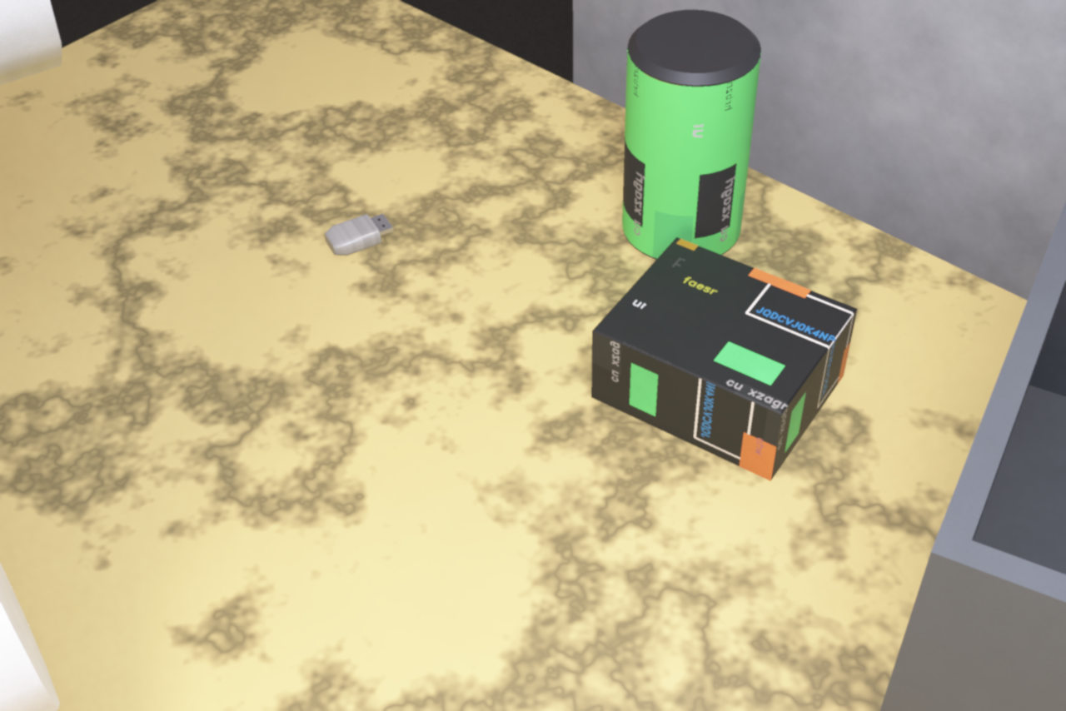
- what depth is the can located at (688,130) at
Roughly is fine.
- About 65 cm.
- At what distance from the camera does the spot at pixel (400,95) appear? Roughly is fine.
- About 84 cm.
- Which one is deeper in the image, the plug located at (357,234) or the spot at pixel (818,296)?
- The plug located at (357,234).
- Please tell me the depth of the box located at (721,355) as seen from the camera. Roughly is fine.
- About 60 cm.
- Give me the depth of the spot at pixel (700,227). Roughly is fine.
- About 69 cm.
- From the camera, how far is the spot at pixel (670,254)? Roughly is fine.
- About 65 cm.
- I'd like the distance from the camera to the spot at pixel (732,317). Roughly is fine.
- About 62 cm.
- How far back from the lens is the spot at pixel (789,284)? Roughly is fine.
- About 63 cm.
